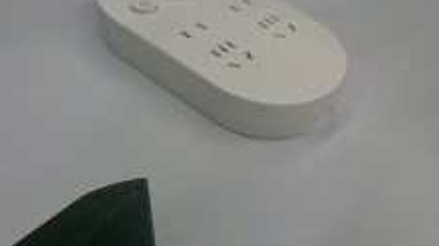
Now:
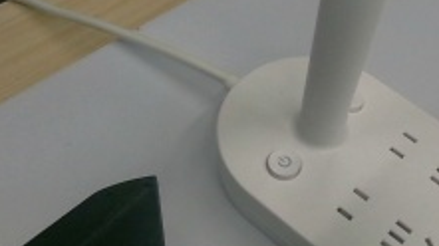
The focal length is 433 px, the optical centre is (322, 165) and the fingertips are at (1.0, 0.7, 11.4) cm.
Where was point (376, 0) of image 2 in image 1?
out of view
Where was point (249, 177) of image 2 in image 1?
[116, 11]
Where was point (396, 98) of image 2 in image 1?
out of view
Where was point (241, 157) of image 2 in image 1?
[111, 0]
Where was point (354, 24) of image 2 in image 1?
out of view
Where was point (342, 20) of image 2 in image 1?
out of view
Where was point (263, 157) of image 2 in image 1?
[128, 1]
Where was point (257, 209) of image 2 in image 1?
[122, 35]
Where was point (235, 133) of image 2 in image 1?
out of view
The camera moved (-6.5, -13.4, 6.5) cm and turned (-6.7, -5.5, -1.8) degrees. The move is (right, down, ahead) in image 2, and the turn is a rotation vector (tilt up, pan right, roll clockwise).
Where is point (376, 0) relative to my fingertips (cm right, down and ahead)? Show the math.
Same point in image 1: out of view, so can't triangulate
Depth by eye ~ 14.0 cm
Right of the camera = (x - centre x) * depth / focal length = (376 - 322) * 14.0 / 433 = 1.7 cm
Down from the camera = (y - centre y) * depth / focal length = (0 - 165) * 14.0 / 433 = -5.3 cm
From the fingertips = (right, down, depth) - fingertips = (1.7, -5.3, 14.0) - (1.0, 0.7, 11.4) = (0.7, -6.0, 2.6) cm
Between the fingers? no
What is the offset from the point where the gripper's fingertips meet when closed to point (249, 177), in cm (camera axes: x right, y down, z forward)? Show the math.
Same point in image 1: (116, 11)
Lens distortion: small
With the camera's turn undone = (116, 11) rotated by (6.7, 5.5, 1.8) degrees = (162, -47)
Parallax in y = -47 - 177 = -224 px
Pixels from centre = -47 - 165 = -212 px
Depth = (focal length * move down - pixels from centre * move ahead) / parallax = (433 * (-13.4) - (-212) * 6.5) / (-224) = (-5802.2 - (-1378)) / (-224) = -4424.2 / (-224) = 19.8 cm
Right of the camera = (x - centre x) * depth / focal length = (249 - 322) * 19.8 / 433 = -3.3 cm
Down from the camera = (y - centre y) * depth / focal length = (177 - 165) * 19.8 / 433 = 0.5 cm
From the fingertips = (right, down, depth) - fingertips = (-3.3, 0.5, 19.8) - (1.0, 0.7, 11.4) = (-4.3, -0.2, 8.4) cm
Between the fingers? no
